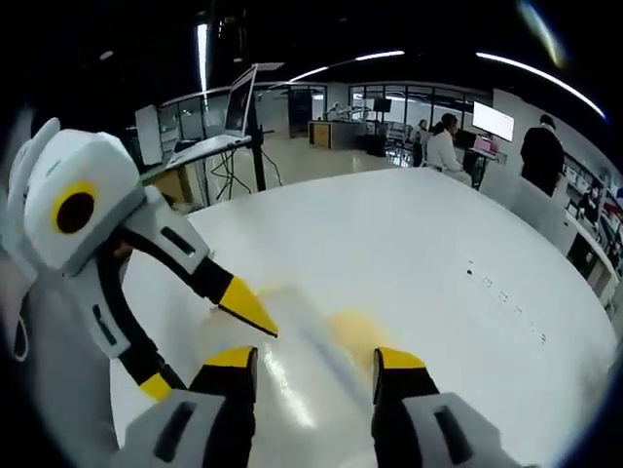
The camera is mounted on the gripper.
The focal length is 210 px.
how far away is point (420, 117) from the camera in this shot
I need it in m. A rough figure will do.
Point (420, 117) sits about 4.08 m away.
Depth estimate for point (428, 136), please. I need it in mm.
Roughly 1892 mm.
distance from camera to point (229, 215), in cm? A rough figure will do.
Depth: 44 cm.
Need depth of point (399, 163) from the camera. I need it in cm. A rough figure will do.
Maybe 391 cm.
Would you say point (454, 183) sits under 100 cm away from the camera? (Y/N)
Y
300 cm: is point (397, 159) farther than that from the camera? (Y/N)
Y
